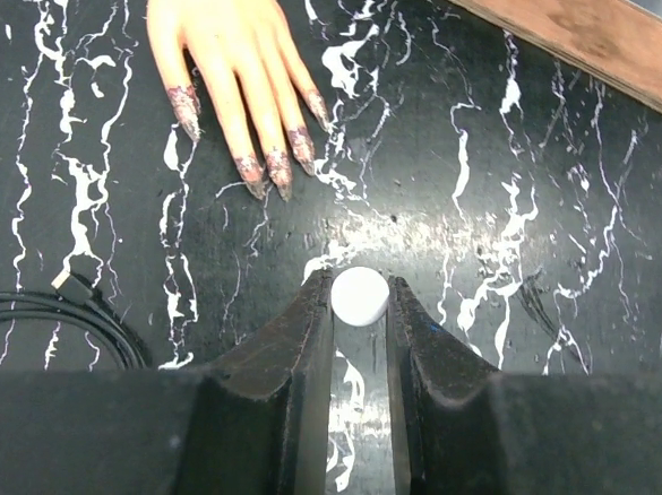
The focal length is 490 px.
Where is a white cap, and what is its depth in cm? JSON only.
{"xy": [360, 288], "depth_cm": 13.0}
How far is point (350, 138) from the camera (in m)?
0.338
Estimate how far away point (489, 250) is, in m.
0.340
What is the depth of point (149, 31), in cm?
30.3
